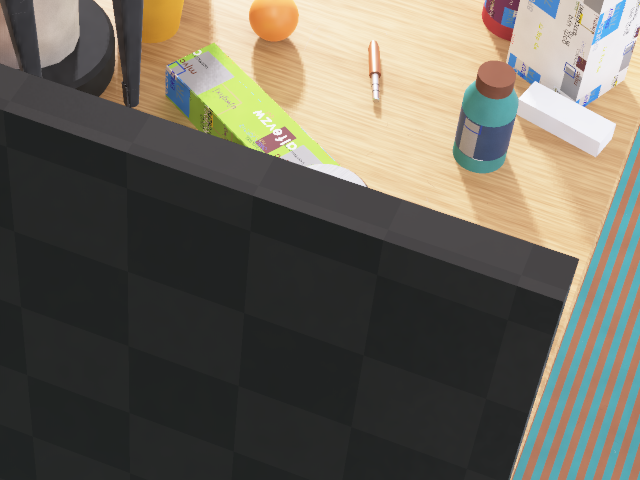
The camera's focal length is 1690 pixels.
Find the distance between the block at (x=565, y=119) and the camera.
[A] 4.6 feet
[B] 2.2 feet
[A]

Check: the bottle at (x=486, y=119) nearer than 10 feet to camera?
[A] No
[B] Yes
[B]

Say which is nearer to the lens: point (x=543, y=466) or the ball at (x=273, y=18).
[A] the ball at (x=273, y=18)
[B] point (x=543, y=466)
[A]

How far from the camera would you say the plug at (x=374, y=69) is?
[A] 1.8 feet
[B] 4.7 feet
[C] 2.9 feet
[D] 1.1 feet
[B]

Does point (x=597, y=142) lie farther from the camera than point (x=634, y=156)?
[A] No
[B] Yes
[A]

